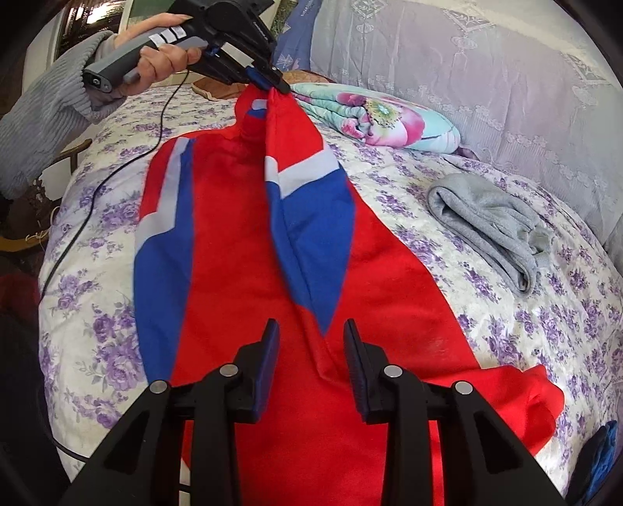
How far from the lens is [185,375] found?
0.11m

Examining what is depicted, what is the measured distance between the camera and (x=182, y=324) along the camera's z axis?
5.17 inches

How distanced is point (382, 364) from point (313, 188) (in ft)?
0.56

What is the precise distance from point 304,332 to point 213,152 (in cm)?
25.5

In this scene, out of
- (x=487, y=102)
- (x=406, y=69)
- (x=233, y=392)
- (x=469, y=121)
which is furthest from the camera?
(x=406, y=69)

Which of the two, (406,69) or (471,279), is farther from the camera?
(406,69)

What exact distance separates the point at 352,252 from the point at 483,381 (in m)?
0.15

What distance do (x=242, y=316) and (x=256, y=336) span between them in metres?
0.02

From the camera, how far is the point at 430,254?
0.26m

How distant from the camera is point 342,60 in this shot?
2.661ft

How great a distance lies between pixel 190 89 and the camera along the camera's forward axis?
2.240 ft

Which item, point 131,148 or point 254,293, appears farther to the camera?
point 131,148

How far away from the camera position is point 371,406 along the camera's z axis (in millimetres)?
65

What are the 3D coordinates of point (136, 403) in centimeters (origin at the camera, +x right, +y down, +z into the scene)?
(-5.7, 4.5, 5.2)

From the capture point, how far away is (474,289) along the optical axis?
0.757 feet

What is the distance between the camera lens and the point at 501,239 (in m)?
0.27

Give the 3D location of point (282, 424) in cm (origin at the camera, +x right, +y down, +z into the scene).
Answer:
(-1.6, 8.3, 10.5)

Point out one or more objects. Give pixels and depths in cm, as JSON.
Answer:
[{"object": "bed", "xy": [506, 311], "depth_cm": 22.3}, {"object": "rolled floral quilt", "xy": [374, 117], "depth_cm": 42.9}, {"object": "red pants", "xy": [241, 273], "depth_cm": 17.1}, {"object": "folded grey garment", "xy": [487, 230], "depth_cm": 27.9}]
